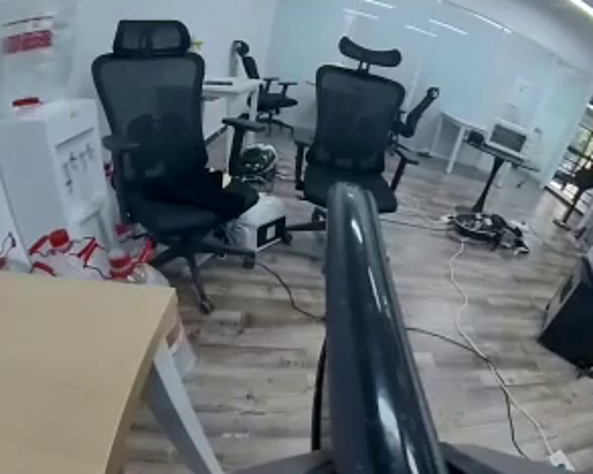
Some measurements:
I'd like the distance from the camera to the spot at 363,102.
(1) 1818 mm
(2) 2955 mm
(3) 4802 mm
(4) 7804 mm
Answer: (1) 1818 mm
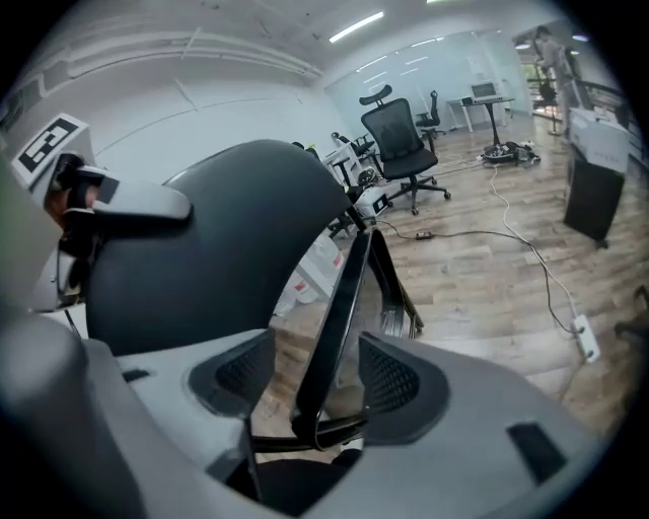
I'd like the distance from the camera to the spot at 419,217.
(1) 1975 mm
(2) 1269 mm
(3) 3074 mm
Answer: (2) 1269 mm
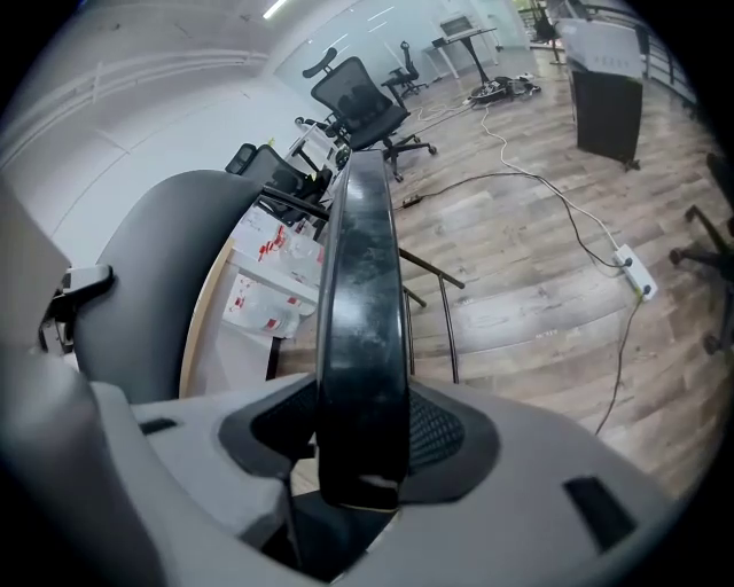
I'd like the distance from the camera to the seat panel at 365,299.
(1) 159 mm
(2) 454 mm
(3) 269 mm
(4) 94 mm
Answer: (4) 94 mm
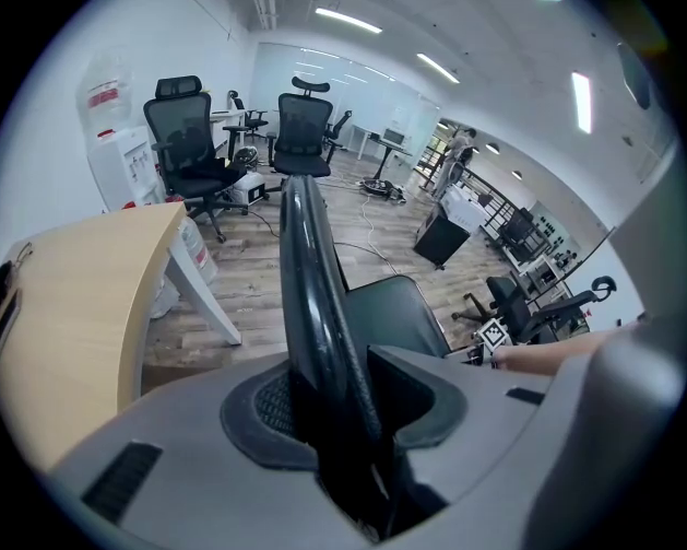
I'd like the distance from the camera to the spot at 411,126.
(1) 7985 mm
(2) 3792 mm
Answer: (2) 3792 mm
